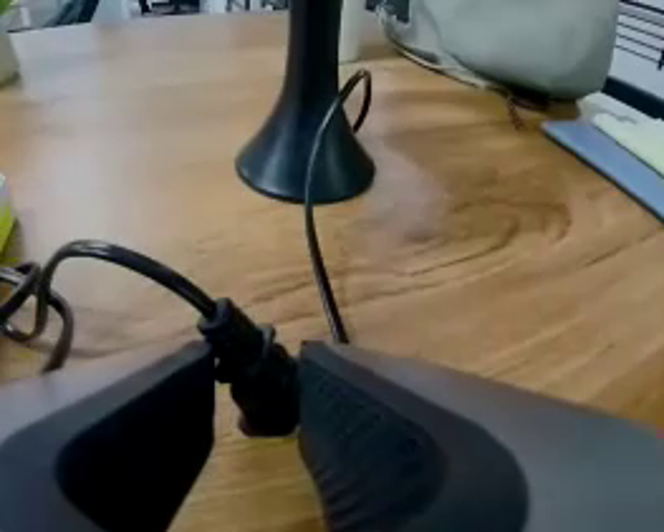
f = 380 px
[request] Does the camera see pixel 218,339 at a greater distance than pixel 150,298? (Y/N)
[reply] N
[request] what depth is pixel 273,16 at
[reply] around 69 cm
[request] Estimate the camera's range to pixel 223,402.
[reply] around 15 cm
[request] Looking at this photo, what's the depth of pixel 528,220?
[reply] around 25 cm
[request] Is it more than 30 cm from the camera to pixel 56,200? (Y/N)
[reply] N
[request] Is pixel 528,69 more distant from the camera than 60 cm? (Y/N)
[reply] N
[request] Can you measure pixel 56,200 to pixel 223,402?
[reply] around 17 cm
